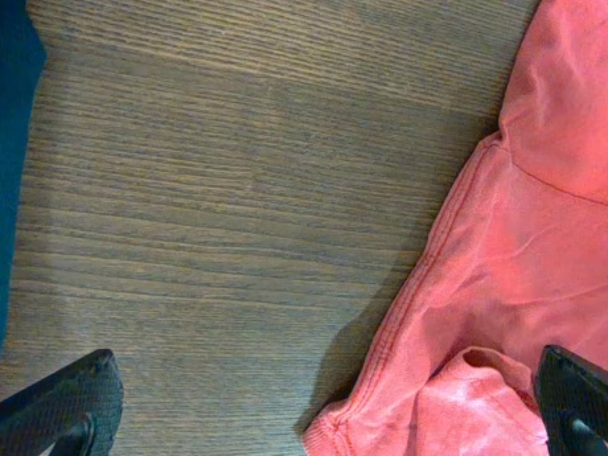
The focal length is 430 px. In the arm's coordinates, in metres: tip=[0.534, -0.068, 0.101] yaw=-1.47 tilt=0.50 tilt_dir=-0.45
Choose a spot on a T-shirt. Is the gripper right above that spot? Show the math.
T-shirt: at (587, 257)
Going straight down, the gripper lands at: (265, 283)
Gap right in the image ≈ 0.185 m
Gap up in the image ≈ 0.007 m
Image right, in the arm's axes = (cos(yaw), sin(yaw)) = (cos(-1.47), sin(-1.47)) = (0.101, -0.995)
Image up, in the arm's axes = (-sin(yaw), cos(yaw)) = (0.995, 0.101)
Move = gap right × image right + gap up × image up = 0.185 × (0.101, -0.995) + 0.007 × (0.995, 0.101) = (0.026, -0.183) m
New position = tip + move = (0.534, -0.068) + (0.026, -0.183) = (0.560, -0.251) m
Distance to move = √(0.026² + (-0.183)²) = 0.185 m
Lined up (within 0.02 m)? 0.185 ≥ 0.02, so no
